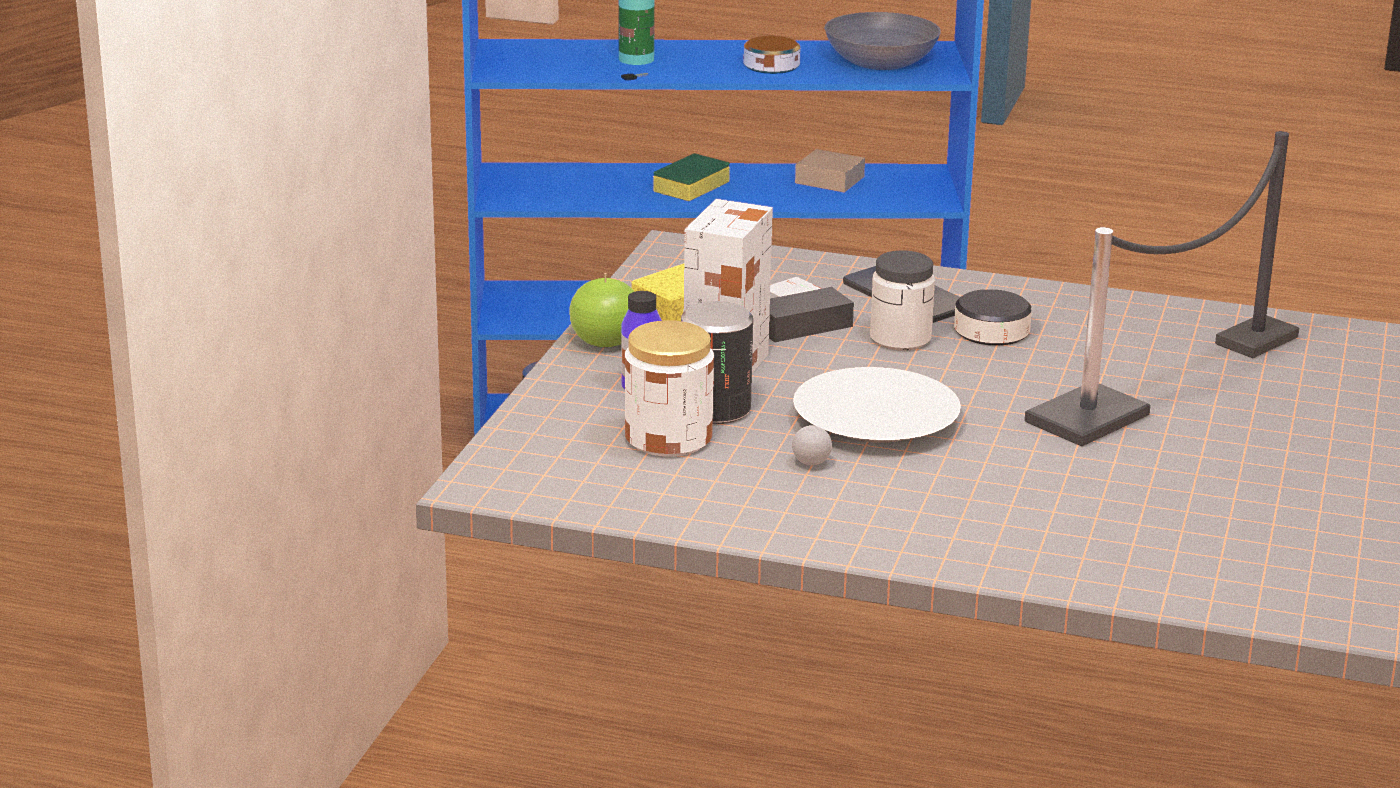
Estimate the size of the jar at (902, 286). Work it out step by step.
True size: about 10.7 cm
Edge pixels: (899, 349), (905, 251)
Apparent size = sqrt((905 - 899)^2 + (349 - 251)^2) = 98 px
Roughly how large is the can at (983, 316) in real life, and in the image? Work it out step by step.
True size: about 8.3 cm
Edge pixels: (955, 314), (1030, 320)
Apparent size = sqrt((1030 - 955)^2 + (320 - 314)^2) = 75 px
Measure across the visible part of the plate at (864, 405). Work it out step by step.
True size: about 17.1 cm
Edge pixels: (794, 405), (959, 405)
Apparent size = 959 - 794 = 165 px
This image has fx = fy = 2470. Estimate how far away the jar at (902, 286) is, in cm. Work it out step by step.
Depth = focal length * true size / apparent size = 2470 * 10.7 / 98 = 269.7 cm
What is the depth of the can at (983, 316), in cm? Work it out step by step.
Depth = focal length * true size / apparent size = 2470 * 8.3 / 75 = 273.3 cm
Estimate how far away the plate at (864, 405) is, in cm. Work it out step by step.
Depth = focal length * true size / apparent size = 2470 * 17.1 / 165 = 256.0 cm
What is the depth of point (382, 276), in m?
2.998
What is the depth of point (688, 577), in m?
3.576
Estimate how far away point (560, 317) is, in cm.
387.9
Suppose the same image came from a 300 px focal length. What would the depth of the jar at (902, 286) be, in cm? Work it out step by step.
Depth = focal length * true size / apparent size = 300 * 10.7 / 98 = 32.8 cm
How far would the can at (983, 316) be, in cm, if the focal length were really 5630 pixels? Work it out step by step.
Depth = focal length * true size / apparent size = 5630 * 8.3 / 75 = 623.1 cm
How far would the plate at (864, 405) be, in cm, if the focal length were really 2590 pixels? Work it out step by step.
Depth = focal length * true size / apparent size = 2590 * 17.1 / 165 = 268.4 cm
